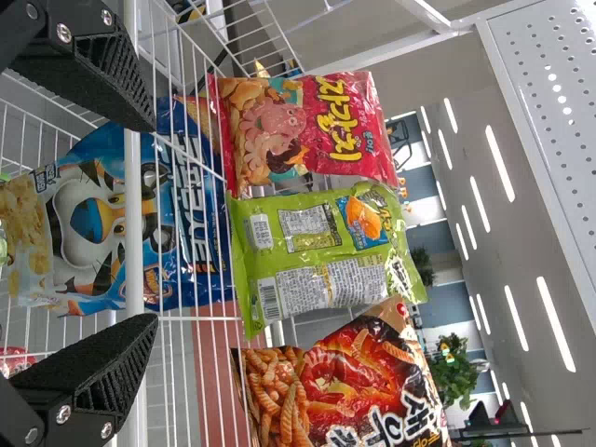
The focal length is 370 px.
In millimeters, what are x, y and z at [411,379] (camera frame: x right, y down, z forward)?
(112, 163, 375)

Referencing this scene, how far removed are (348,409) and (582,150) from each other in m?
0.383

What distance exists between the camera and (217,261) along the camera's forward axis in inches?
18.09

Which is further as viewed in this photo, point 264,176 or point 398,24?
point 398,24

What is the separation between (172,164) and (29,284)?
0.721 ft

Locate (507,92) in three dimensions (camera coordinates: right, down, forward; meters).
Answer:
(0.255, -0.161, 0.453)

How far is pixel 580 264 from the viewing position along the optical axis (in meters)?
0.387

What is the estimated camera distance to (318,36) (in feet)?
6.188

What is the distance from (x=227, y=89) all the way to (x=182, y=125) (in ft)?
0.240

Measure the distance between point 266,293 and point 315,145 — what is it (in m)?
0.184

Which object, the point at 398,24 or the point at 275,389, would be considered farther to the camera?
the point at 398,24

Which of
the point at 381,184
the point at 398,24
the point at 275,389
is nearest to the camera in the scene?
the point at 275,389

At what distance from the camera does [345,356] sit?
0.375 meters

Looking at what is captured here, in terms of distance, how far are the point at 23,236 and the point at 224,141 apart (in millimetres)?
263

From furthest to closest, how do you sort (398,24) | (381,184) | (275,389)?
1. (398,24)
2. (381,184)
3. (275,389)

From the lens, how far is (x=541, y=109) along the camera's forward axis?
0.436 m

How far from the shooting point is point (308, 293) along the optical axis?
1.287 ft

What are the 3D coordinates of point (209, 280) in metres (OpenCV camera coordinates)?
(-0.112, 0.072, 0.442)

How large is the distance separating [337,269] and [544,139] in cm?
28.8

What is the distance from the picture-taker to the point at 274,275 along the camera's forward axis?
396mm

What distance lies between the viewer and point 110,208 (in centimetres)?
43.0

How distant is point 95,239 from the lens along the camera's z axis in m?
0.423
